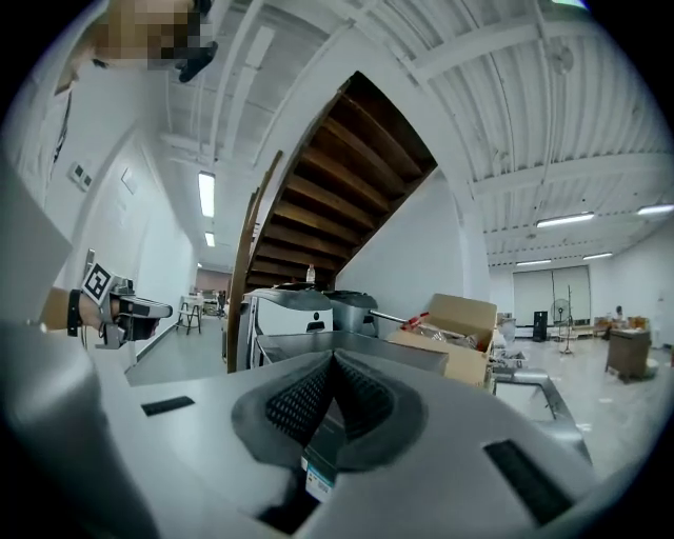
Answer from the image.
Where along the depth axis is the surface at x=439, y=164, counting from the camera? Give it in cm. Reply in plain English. 122 cm from the camera.
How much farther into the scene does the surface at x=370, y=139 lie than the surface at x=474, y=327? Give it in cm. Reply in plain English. Around 15 cm deeper.
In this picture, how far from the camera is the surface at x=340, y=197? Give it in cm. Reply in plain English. Close to 152 cm.
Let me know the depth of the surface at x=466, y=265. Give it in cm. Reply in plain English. Looks like 125 cm.
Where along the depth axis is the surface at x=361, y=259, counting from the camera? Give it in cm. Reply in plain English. The camera is 206 cm from the surface at x=361, y=259.
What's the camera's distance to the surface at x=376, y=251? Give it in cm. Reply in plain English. The depth is 190 cm.
